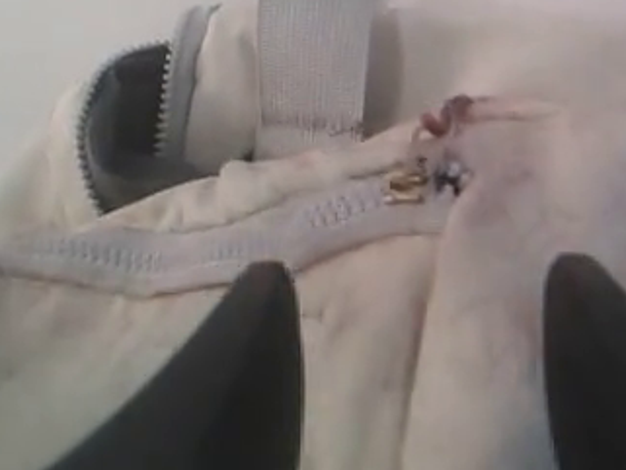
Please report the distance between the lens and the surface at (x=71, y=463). 0.083 meters.
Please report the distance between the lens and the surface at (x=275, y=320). 0.107 meters.
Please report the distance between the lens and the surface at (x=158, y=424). 0.087 meters.
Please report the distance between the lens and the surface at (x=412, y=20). 0.353 meters.
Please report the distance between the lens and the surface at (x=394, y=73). 0.347 meters.
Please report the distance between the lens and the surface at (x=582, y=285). 0.106 meters.
